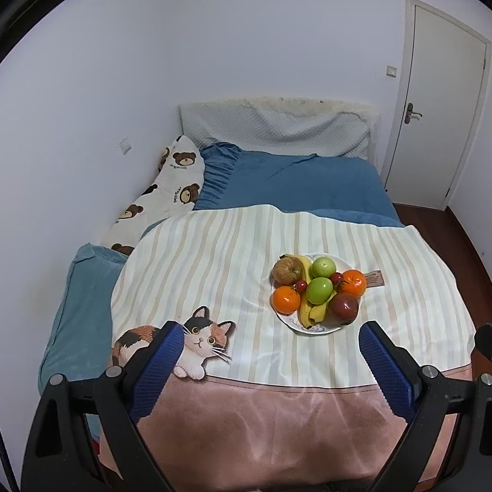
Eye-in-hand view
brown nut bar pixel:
not found
dark red fruit position in the image:
column 344, row 308
width (the reddish apple @ column 287, row 270):
0.071 m
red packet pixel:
not in frame
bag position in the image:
no bag in view
pixel of the blue bed:
column 299, row 181
white plate pixel:
column 314, row 329
